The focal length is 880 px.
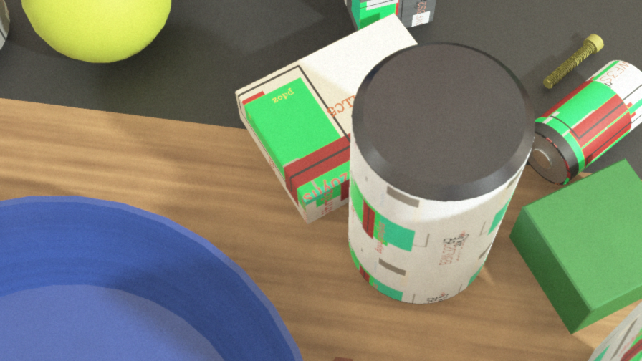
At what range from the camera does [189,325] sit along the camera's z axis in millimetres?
404

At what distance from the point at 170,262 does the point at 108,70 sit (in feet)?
0.436

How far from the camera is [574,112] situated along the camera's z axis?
0.416 meters

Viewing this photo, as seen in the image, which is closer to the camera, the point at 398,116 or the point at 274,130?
the point at 398,116

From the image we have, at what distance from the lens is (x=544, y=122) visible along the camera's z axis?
1.369ft

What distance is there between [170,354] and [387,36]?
0.187 metres

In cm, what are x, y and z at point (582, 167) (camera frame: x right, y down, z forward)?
(12.4, -0.6, 41.8)

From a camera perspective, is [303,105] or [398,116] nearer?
[398,116]

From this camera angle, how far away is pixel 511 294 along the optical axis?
0.412 m

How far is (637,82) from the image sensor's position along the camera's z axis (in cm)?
42.3

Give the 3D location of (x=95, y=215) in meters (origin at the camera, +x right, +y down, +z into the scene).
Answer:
(-0.099, 0.015, 0.389)

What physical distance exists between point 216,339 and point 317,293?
0.170ft

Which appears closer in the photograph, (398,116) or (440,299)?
(398,116)

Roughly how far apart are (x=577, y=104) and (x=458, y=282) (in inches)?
4.15

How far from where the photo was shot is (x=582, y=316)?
0.380 meters

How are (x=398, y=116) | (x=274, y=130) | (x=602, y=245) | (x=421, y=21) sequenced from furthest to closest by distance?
(x=421, y=21)
(x=274, y=130)
(x=602, y=245)
(x=398, y=116)

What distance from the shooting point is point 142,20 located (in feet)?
1.424

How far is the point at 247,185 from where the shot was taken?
1.440 ft

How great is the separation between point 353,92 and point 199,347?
141mm

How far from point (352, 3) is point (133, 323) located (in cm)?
19.9

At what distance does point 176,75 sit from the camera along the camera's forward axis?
469 millimetres

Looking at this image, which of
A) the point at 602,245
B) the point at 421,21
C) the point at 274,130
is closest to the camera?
the point at 602,245

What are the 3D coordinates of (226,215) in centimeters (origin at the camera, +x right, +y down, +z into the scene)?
(-4.6, 1.7, 43.2)
